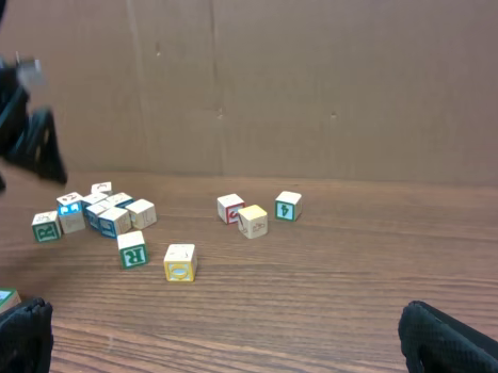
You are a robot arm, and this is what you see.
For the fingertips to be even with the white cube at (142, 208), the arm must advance 14.1 inches.
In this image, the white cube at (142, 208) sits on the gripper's left.
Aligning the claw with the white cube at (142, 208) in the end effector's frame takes 5.2 inches to the left and 6.0 inches down.
